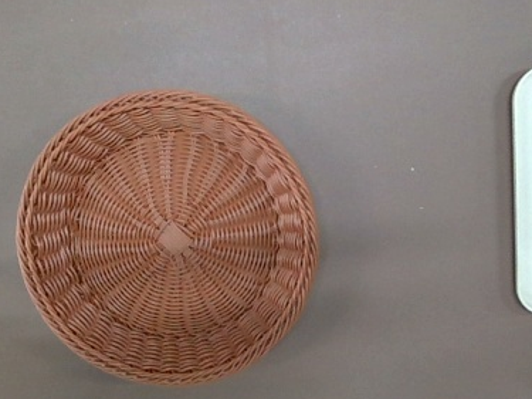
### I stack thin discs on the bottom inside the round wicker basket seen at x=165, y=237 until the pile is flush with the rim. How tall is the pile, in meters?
~0.04 m

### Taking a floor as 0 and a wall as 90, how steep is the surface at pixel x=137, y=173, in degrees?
~1°

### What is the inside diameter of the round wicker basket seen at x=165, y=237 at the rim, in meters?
~0.27 m

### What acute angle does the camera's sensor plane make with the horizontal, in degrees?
~7°

